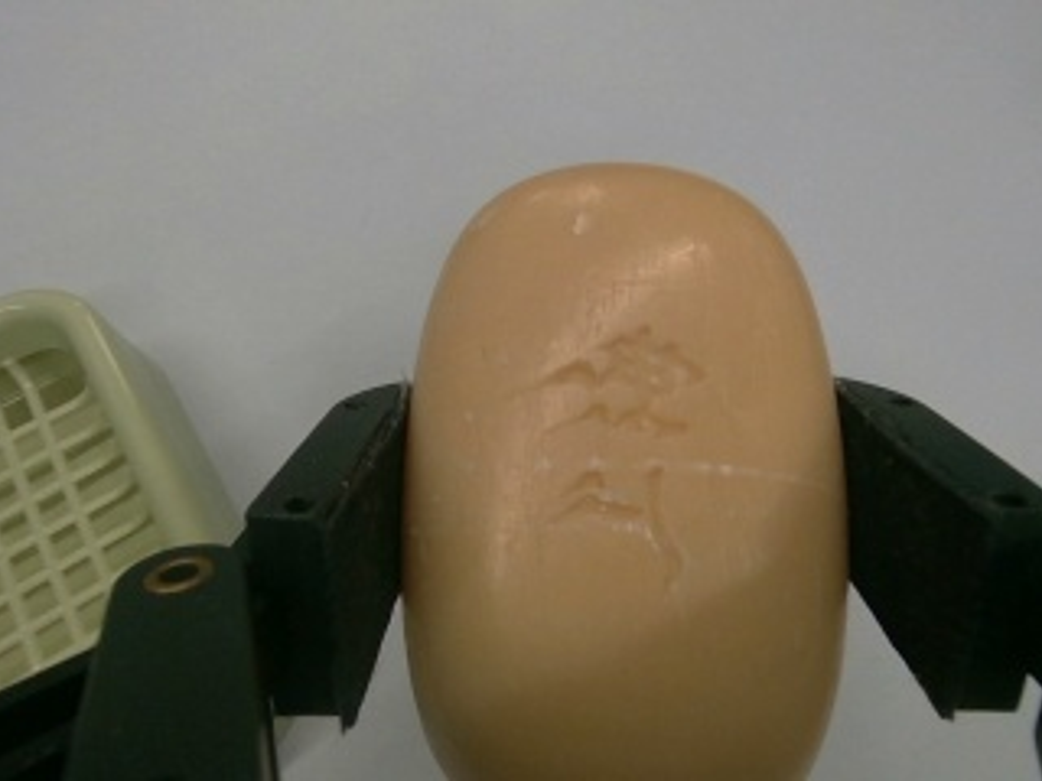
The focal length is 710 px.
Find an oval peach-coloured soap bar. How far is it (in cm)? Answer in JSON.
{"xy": [626, 496], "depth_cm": 7.5}
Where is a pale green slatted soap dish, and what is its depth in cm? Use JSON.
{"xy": [37, 476], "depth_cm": 16.4}
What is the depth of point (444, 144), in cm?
23.7
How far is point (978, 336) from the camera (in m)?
0.196
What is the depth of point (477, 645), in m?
0.074
